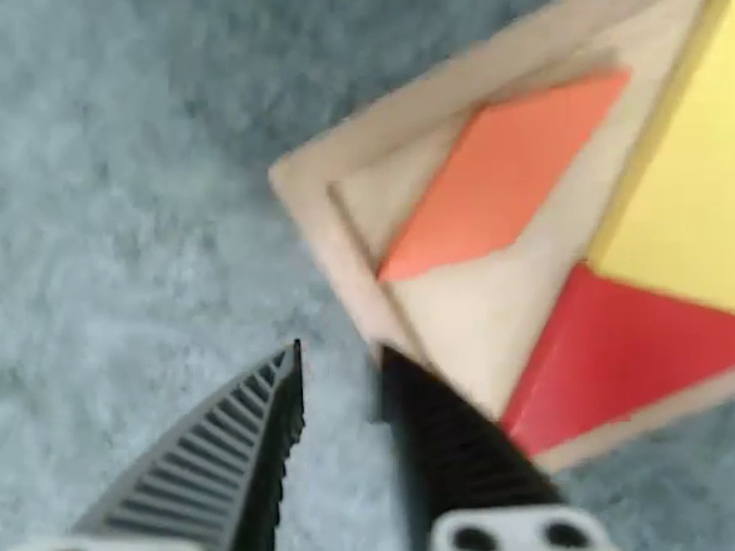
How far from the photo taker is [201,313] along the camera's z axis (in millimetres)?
157

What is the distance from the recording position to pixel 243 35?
11.5 centimetres

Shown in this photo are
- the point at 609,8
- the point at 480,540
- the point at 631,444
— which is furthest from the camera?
the point at 631,444

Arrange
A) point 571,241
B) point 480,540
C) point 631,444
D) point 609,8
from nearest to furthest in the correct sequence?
1. point 480,540
2. point 609,8
3. point 571,241
4. point 631,444

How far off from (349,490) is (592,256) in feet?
0.35

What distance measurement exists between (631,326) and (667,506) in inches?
3.46

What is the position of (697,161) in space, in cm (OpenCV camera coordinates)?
(7.4, -2.5, 12.9)

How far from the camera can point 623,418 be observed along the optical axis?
16.9cm

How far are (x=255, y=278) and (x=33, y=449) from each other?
0.10m

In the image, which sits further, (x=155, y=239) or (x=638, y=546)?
(x=638, y=546)

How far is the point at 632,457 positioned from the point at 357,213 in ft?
0.40

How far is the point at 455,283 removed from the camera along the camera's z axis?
15.0 cm

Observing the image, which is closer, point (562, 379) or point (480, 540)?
point (480, 540)

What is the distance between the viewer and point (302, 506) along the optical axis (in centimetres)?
19.0

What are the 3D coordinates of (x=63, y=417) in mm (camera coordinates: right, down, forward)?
(-94, 44, 175)

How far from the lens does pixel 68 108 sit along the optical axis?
0.12 meters

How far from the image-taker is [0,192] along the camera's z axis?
134 mm

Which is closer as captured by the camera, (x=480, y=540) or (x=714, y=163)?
(x=480, y=540)

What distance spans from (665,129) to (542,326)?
58 mm

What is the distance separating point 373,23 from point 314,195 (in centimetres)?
3.9

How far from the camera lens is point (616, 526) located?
203 mm

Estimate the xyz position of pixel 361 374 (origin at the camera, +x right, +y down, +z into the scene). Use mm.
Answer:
(-2, 29, 166)

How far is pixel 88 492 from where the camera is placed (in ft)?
0.62
